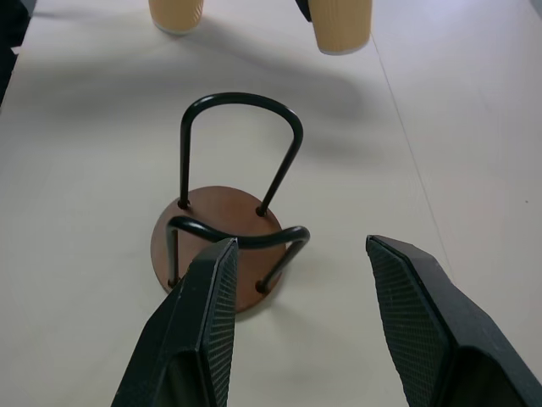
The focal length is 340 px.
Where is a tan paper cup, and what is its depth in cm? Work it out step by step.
Position in the image: (341, 21)
Edge pixels: (313, 27), (370, 27)
Size in pixels = 370 - 313 = 57 px
Real size: about 5.7 cm
Distance = focal length * real size / size in pixels = 340 * 5.7 / 57 = 34.0 cm
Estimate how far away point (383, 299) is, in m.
0.091
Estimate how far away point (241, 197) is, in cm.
27.2
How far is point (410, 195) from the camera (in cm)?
34.2
